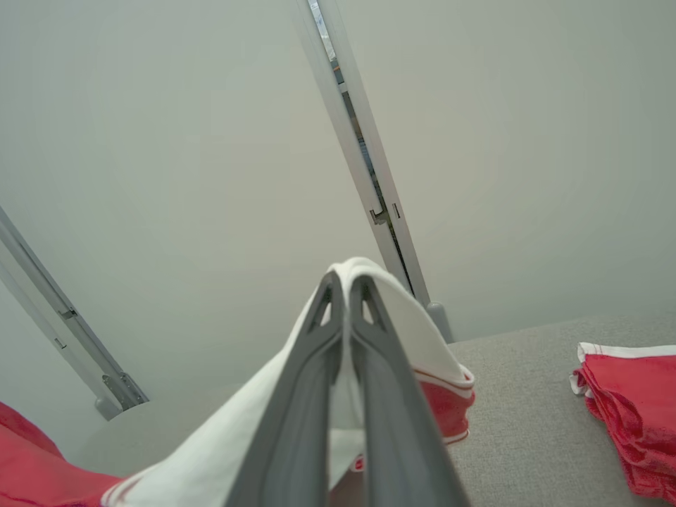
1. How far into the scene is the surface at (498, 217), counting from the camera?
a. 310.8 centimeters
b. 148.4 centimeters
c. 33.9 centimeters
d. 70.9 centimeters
d
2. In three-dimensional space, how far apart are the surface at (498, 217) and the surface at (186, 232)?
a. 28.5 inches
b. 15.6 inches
a
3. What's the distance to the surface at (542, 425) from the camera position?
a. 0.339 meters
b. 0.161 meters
a
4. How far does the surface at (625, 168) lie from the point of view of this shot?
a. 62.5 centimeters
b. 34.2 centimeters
a
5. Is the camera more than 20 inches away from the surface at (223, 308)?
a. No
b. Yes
b
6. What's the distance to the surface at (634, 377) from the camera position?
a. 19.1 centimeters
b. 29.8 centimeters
b
